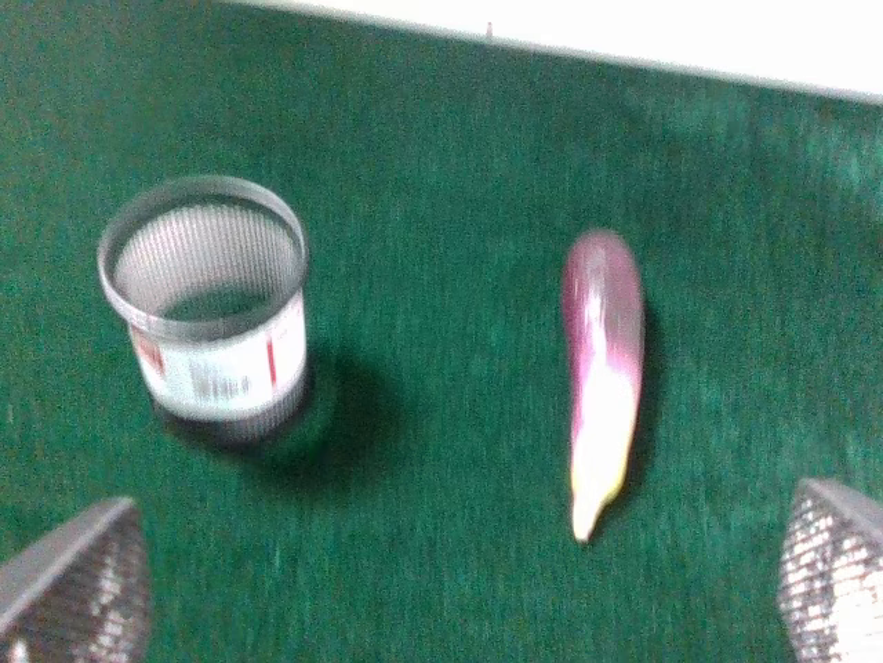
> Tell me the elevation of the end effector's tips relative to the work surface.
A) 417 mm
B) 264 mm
B
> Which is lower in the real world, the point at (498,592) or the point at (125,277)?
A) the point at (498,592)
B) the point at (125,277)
A
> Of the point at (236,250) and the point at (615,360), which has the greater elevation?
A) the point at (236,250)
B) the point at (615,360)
A
